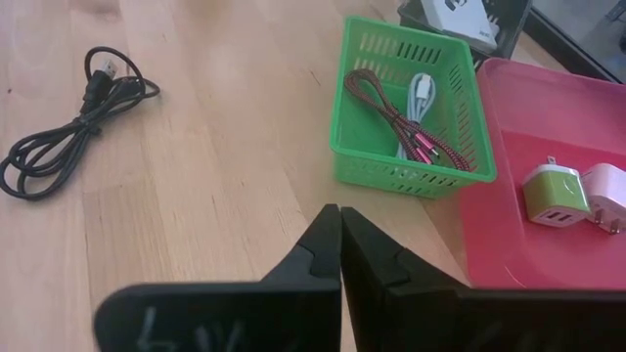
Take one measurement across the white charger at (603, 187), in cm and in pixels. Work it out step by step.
True size ~ 5.5 cm
Endpoints: (603, 163), (603, 229)
Size in the image = 229 - 163 = 66 px
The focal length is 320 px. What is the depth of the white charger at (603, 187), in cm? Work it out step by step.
Distance from the camera = focal length * true size / size in the image = 320 * 5.5 / 66 = 26.7 cm
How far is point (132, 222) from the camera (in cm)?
21.1
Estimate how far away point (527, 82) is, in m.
0.28
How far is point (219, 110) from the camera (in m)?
0.27
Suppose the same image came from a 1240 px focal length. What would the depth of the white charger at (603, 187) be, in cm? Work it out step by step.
Distance from the camera = focal length * true size / size in the image = 1240 * 5.5 / 66 = 103.3 cm
